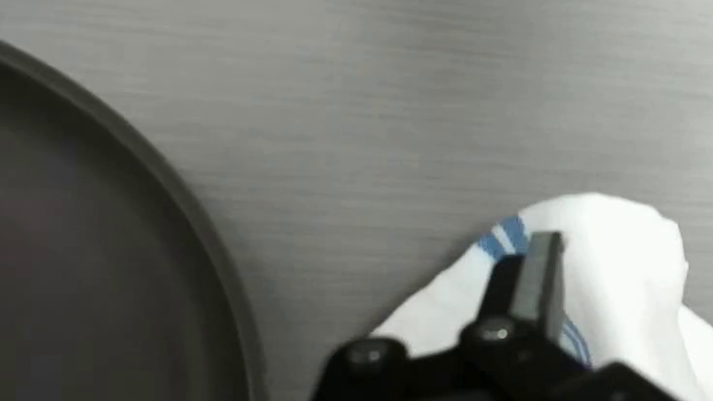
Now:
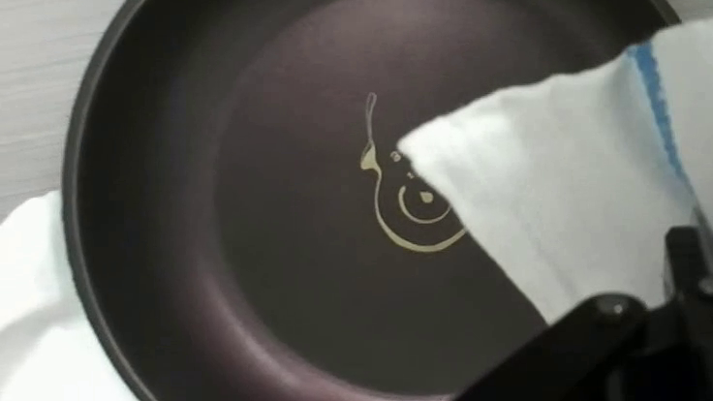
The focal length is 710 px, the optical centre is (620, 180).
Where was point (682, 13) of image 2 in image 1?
[317, 253]
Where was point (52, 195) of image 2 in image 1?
out of view
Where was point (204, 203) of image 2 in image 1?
out of view
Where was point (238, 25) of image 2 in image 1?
out of view
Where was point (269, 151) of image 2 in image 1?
out of view
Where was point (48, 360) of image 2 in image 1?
out of view
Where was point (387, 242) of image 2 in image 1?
out of view
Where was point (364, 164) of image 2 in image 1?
out of view
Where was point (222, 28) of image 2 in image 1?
out of view
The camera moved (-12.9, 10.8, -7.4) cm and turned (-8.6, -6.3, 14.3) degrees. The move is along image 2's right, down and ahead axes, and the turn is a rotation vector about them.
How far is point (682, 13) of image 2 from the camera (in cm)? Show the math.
Match in image 1: (317, 253)
Lens distortion: small
Without the rotation = (317, 253) rotated by (8.6, 6.3, -14.3) degrees = (420, 206)
Parallax in x = 420 − 682 = -262 px
Pixels from centre = 420 − 620 = -200 px
Depth = (focal length × move right − pixels from centre × move ahead) / parallax = (710 × (-12.9) − (-200) × (-7.4)) / (-262) = (-9159 − 1480) / (-262) = -10639 / (-262) = 40.6 cm
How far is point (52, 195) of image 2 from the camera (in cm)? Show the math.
Match in image 1: out of view, so can't triangulate
Depth ≈ 37.6 cm
